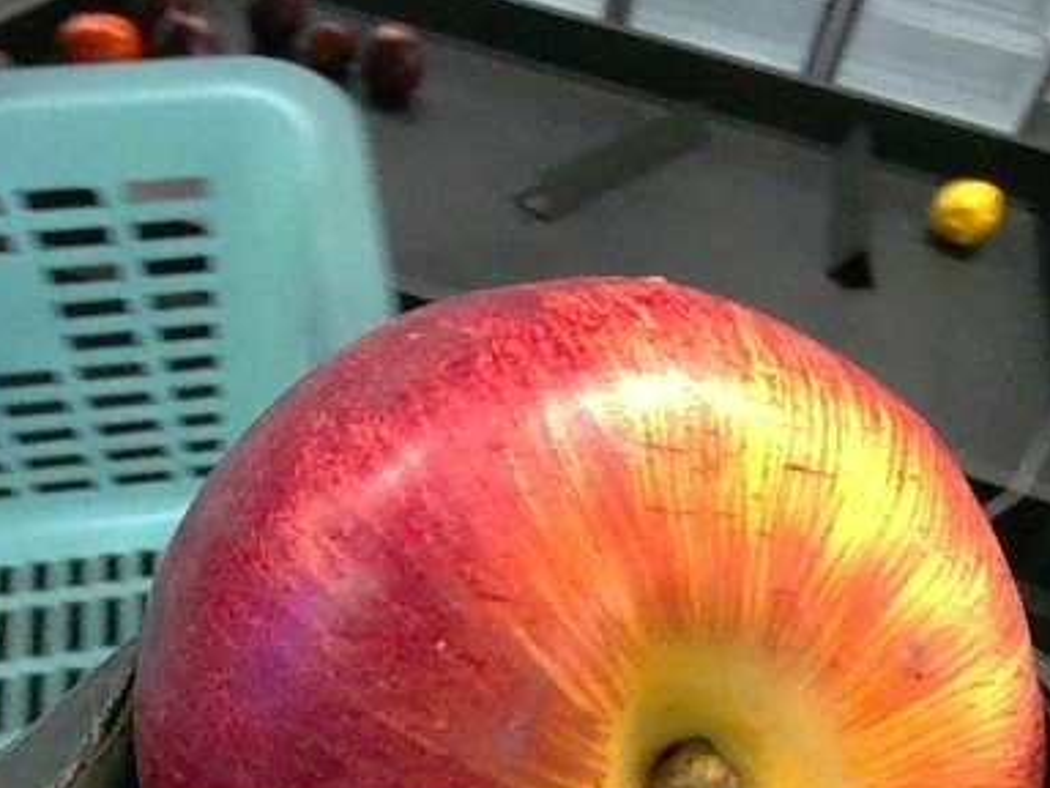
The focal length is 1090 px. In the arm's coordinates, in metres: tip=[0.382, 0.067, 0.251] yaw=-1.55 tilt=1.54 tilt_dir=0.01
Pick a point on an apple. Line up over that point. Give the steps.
Apple: at (520, 595)
Where the gripper would land: (578, 684)
Gap right in the picture ≈ -0.010 m
Gap up in the picture ≈ -0.020 m, ignoring height (the point only appears above the landing spot because of the viewpoint)
Picture right, in the arm's axes = (cos(yaw), sin(yaw)) = (cos(-1.55), sin(-1.55)) = (0.021, -1.000)
Picture up, in the arm's axes = (-sin(yaw), cos(yaw)) = (1.000, 0.021)
Move = gap right · picture right + gap up · picture up = -0.010 · (0.021, -1.000) + (-0.020) · (1.000, 0.021) = (-0.020, 0.010) m
New position = tip + move = (0.382, 0.067) + (-0.020, 0.010) = (0.362, 0.077) m
Distance to move = √((-0.020)² + 0.010²) = 0.022 m
Lined up before the move (within 0.02 m)? 0.022 ≥ 0.02, so no
